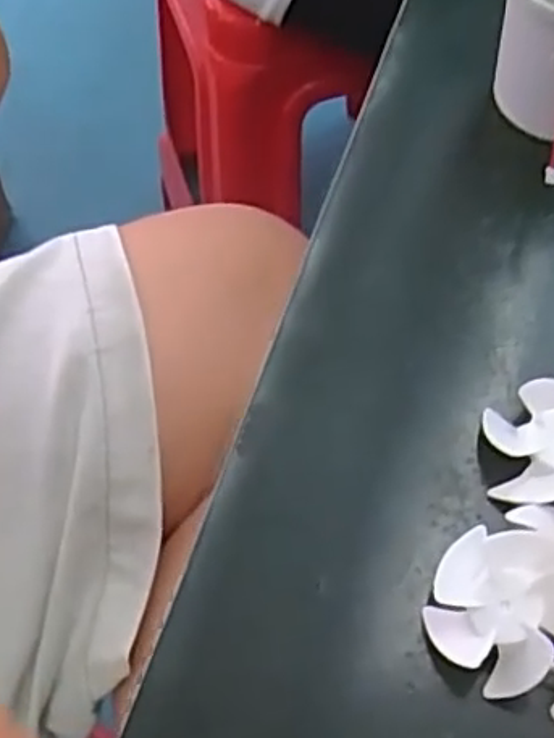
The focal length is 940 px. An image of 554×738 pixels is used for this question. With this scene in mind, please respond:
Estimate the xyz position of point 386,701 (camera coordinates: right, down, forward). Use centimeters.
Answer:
(2.9, 8.7, 24.0)

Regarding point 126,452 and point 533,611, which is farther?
point 126,452

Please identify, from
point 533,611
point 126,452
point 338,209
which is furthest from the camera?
point 126,452

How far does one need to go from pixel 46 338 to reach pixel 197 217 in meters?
0.096

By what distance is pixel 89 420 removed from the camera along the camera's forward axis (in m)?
0.368

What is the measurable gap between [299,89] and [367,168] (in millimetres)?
555

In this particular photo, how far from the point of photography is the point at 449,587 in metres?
0.235

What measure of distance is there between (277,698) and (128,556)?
14.6cm

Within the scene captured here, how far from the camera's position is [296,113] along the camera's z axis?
0.869 meters

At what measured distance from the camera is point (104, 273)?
39.8 cm

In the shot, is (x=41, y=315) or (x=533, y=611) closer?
(x=533, y=611)

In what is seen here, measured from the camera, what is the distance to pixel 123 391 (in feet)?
1.214

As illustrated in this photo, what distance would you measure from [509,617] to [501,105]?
0.188 m

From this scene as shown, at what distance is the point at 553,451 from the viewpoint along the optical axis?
0.846ft

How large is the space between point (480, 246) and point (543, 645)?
133 mm

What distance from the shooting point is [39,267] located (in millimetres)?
413

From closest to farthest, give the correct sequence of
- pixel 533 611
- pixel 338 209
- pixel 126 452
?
pixel 533 611
pixel 338 209
pixel 126 452

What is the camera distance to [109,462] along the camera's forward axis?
0.367 meters

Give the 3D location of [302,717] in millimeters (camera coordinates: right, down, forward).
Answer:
(7, 91, 238)

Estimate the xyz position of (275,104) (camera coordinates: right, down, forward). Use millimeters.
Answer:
(-1, -236, 868)

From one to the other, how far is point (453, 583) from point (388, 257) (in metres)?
0.111

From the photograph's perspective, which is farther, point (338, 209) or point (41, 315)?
point (41, 315)

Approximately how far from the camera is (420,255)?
0.301 m
